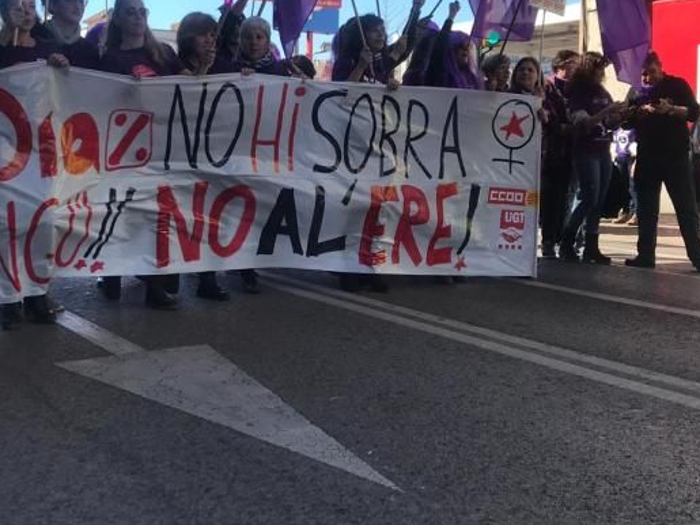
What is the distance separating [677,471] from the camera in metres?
3.42

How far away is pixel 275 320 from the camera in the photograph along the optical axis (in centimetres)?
584

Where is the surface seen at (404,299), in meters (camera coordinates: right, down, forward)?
(0.36, 0.24, 6.54)

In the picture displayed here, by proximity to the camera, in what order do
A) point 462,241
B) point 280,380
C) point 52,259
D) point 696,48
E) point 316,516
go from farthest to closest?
point 696,48
point 462,241
point 52,259
point 280,380
point 316,516

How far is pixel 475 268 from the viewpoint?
6.99 m

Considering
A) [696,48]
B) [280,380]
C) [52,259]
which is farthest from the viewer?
[696,48]

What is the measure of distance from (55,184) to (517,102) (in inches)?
135

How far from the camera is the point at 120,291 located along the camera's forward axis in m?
6.64

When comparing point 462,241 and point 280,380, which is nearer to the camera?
point 280,380

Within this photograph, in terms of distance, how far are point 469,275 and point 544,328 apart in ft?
4.41

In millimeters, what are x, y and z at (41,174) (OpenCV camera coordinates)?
(-1753, -497, 5447)

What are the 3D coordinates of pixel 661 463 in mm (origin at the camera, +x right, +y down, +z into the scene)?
(1081, 693, 3498)

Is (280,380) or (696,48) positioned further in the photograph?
(696,48)

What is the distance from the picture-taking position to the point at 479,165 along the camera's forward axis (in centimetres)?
705

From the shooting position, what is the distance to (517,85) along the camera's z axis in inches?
303

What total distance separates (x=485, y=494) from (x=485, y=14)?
5.76 meters

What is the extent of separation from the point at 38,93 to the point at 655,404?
12.0 feet

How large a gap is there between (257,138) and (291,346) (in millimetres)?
1699

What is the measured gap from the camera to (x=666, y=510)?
10.1 feet

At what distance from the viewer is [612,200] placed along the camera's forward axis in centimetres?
1297

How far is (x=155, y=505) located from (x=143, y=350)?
6.60 ft

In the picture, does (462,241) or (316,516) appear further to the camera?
(462,241)

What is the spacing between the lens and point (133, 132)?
587 cm
